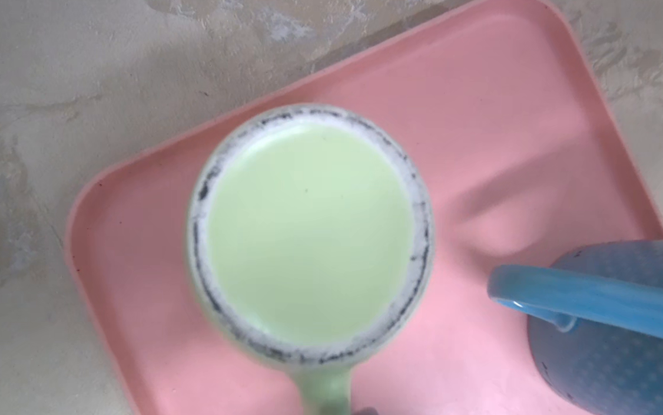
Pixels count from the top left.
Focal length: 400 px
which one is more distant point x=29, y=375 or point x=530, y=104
point x=530, y=104
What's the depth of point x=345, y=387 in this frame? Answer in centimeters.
roughly 10.3 cm
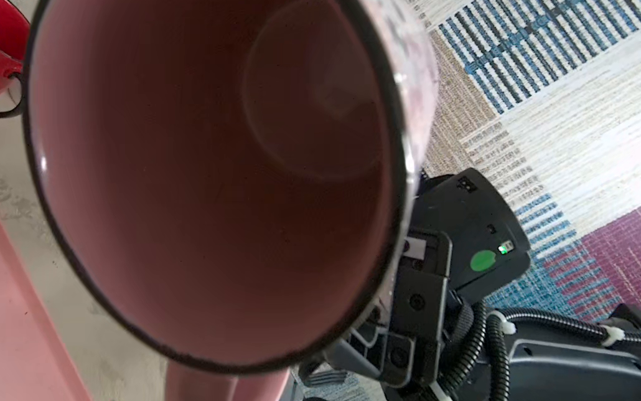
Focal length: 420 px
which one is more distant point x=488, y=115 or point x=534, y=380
point x=488, y=115
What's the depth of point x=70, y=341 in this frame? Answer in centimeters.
roughly 34.9 cm
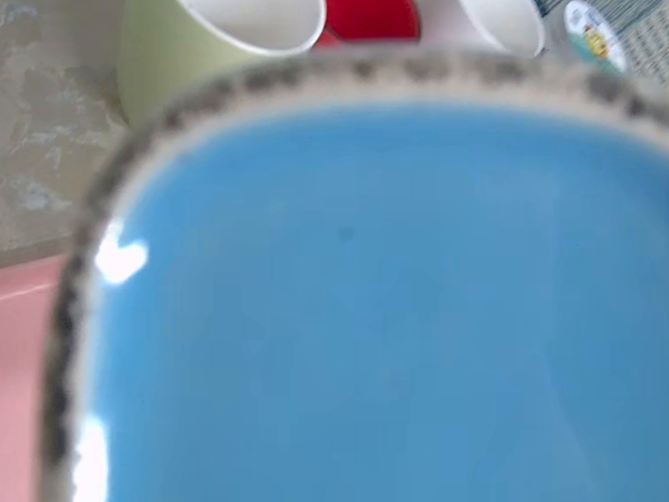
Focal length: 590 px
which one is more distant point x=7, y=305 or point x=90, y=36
point x=90, y=36
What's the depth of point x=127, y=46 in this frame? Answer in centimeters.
roughly 29.1 cm
